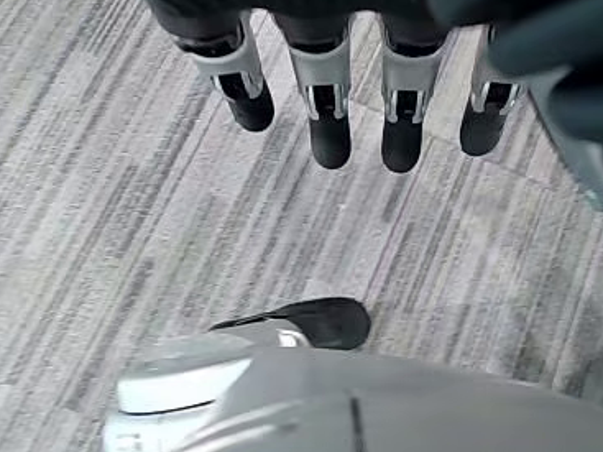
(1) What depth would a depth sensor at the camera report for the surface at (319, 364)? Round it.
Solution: About 0.26 m.
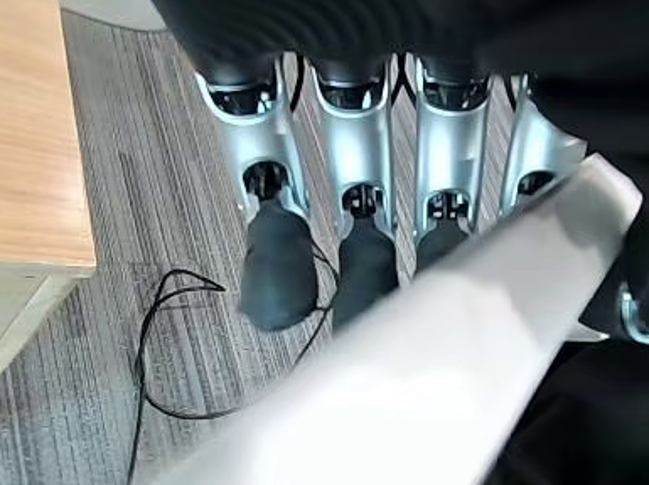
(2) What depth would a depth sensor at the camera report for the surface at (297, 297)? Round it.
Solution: About 0.11 m.
